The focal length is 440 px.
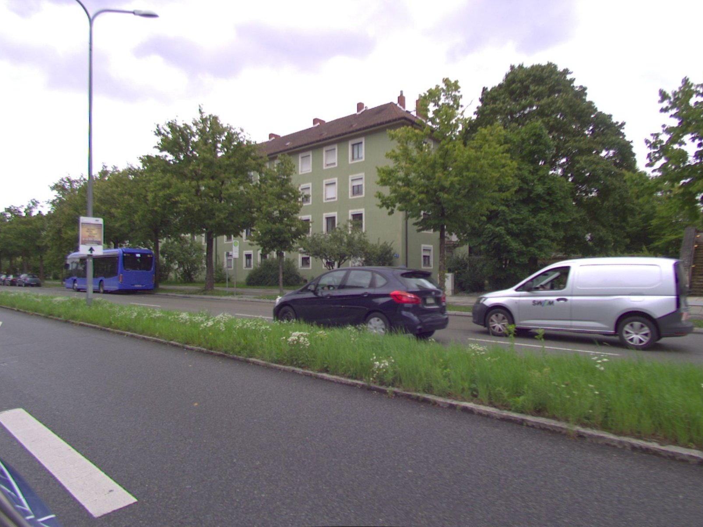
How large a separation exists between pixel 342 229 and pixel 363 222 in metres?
2.45

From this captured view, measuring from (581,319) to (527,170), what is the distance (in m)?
14.5

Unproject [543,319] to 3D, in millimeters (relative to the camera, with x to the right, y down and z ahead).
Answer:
(4200, 1184, 9520)

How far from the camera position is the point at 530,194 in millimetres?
22500

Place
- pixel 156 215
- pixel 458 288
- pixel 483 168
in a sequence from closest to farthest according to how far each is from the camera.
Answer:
pixel 458 288, pixel 483 168, pixel 156 215

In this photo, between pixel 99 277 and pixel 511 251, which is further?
pixel 99 277

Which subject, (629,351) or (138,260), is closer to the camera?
(629,351)

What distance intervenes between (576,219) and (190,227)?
82.9ft

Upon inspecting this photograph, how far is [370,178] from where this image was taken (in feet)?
117

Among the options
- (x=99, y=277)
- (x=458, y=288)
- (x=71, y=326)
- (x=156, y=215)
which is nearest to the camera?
(x=458, y=288)

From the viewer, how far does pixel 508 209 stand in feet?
69.4

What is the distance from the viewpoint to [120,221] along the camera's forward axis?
113 ft

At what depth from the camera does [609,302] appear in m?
8.70

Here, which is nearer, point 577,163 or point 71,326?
point 71,326

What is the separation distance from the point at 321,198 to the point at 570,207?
2213 centimetres

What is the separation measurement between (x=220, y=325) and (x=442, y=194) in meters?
9.85

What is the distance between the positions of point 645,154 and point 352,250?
20113mm

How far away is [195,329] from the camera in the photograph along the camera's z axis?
836 cm

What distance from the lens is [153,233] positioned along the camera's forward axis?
117ft

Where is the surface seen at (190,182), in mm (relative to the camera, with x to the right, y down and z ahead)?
(-10774, -5277, 29528)

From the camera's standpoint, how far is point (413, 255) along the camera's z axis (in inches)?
1364

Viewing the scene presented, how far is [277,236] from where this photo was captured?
24.2 m

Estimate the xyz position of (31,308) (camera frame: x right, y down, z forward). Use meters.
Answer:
(-10.97, 1.49, 15.22)
